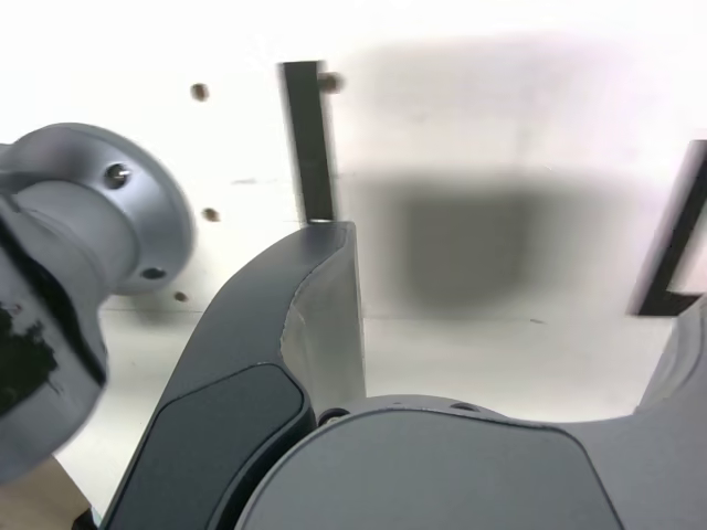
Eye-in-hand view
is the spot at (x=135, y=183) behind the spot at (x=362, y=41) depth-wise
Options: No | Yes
Yes
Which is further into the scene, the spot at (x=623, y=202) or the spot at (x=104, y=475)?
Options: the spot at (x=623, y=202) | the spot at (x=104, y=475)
the spot at (x=104, y=475)
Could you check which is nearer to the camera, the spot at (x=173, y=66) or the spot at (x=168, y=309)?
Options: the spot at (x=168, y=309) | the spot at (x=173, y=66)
the spot at (x=173, y=66)
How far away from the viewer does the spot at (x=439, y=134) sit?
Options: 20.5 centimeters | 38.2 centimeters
20.5 centimeters
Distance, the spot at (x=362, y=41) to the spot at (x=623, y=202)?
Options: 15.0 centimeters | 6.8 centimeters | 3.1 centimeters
15.0 centimeters
